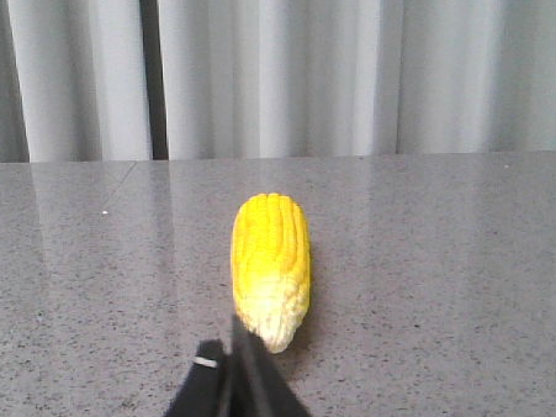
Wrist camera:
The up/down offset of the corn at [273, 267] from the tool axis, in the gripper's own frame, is 6.9 centimetres down.
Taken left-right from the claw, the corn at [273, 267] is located 2.3 centimetres right.
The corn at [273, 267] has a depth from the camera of 32.9 centimetres.
